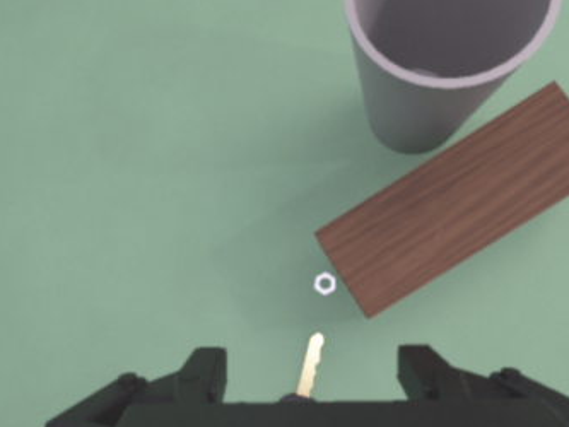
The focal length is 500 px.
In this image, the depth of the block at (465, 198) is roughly 20.9 centimetres.
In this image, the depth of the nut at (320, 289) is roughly 25.1 centimetres.
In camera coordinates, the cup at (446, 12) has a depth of 22.2 centimetres.
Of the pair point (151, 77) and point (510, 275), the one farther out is point (151, 77).
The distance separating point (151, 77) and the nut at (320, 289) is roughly 15.4 centimetres.
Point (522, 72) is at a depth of 26.3 centimetres.
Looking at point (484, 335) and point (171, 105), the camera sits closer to point (484, 335).
